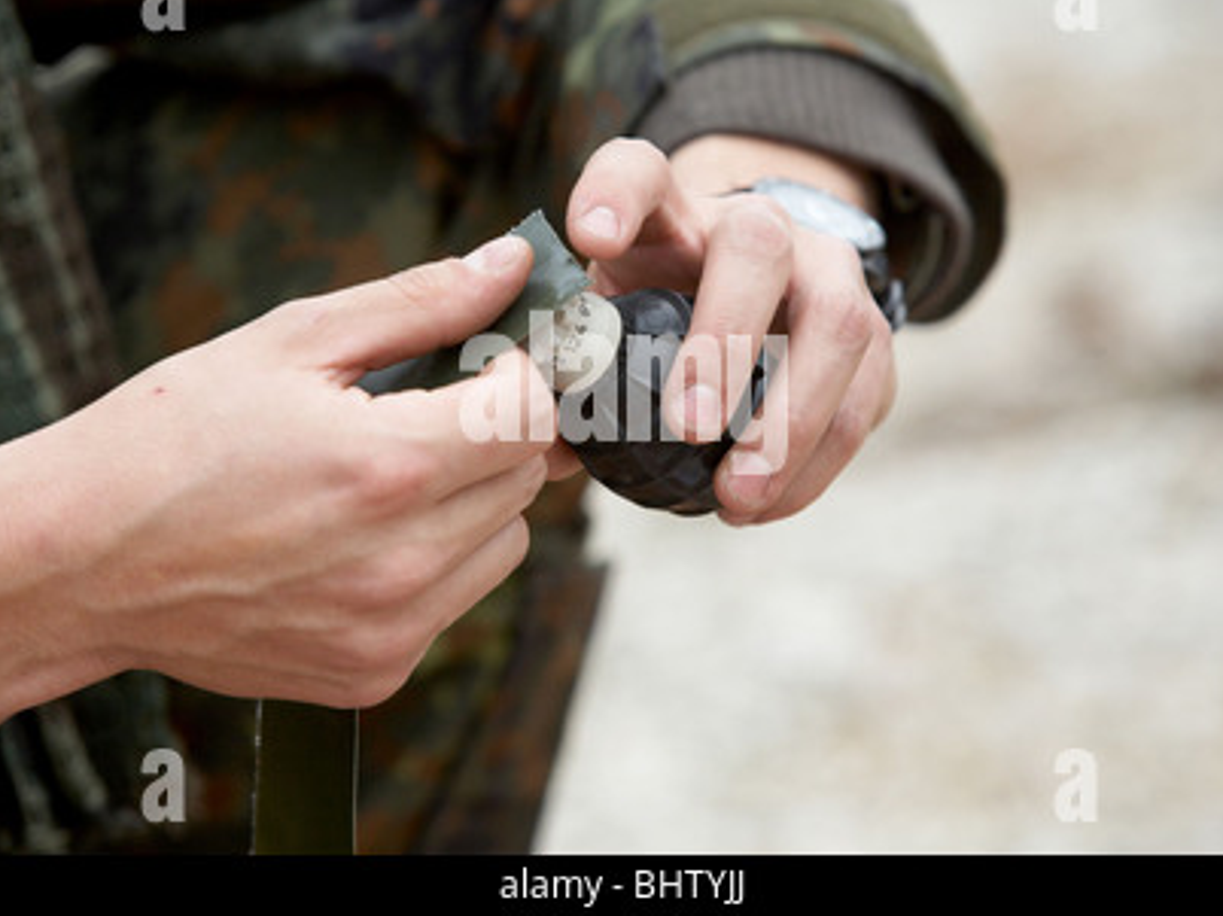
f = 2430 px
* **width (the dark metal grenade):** 56 millimeters
